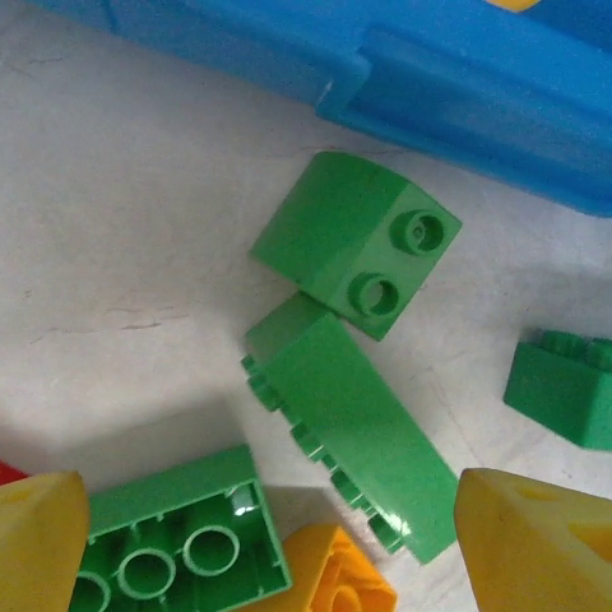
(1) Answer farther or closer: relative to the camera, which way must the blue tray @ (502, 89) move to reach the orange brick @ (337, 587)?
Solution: farther
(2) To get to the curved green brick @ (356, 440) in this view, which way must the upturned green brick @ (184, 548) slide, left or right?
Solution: right
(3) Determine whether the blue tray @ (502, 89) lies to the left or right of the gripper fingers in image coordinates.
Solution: right
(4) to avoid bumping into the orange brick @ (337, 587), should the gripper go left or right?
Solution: left
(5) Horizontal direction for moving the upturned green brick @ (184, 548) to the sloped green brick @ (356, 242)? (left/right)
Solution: right
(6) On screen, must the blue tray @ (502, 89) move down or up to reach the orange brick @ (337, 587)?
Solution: down
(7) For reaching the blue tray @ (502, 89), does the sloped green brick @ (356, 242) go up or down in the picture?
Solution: up
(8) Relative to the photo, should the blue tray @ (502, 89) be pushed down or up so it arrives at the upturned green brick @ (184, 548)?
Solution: down
